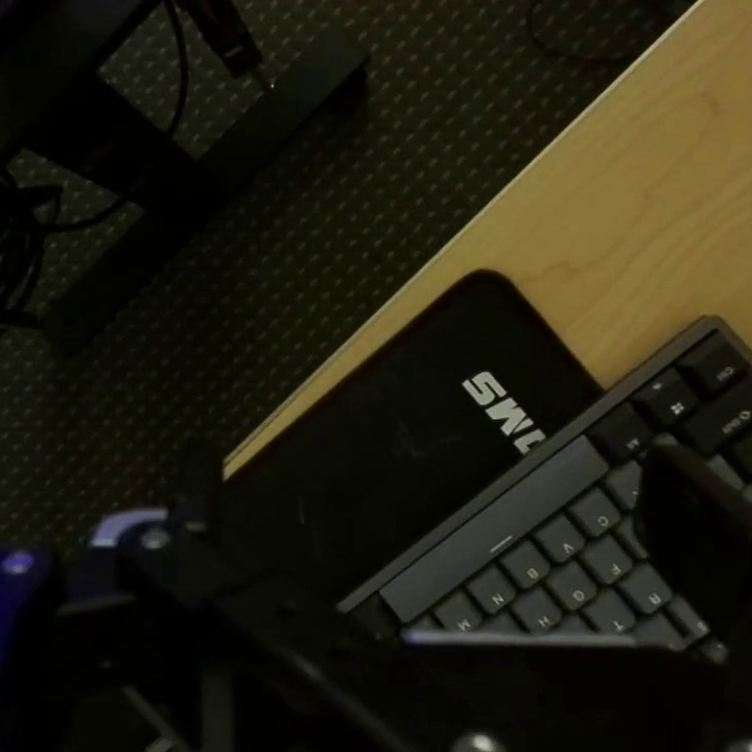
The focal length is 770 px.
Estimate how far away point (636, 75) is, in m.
0.35
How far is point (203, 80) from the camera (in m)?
1.15
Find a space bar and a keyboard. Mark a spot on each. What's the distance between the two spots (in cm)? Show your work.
Space bar: pixel (571, 471), depth ≈ 33.9 cm
Keyboard: pixel (534, 565), depth ≈ 33.9 cm
Gap across the image ≈ 4.5 cm
Depth gap = 33.9 - 33.9 = 0.0 cm
Straight-line distance = sqrt(gap across the image^2 + depth gap^2) = sqrt(4.5^2 + 0.0^2) = 4.5 cm
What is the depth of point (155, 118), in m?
1.17
